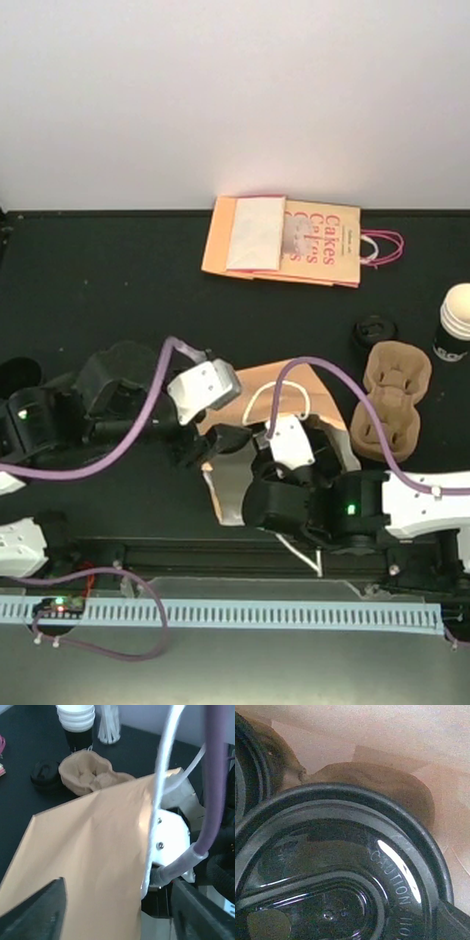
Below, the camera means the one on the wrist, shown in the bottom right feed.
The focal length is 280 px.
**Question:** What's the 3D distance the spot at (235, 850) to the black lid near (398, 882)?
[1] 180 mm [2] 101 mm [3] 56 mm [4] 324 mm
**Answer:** 3

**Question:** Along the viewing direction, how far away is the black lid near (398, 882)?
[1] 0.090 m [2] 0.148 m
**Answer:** 1

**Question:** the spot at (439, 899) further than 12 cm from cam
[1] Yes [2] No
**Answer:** 2

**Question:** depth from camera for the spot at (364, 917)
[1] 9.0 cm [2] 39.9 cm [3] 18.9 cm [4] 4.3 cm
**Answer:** 1

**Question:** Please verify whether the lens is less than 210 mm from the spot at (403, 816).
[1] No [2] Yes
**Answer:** 2

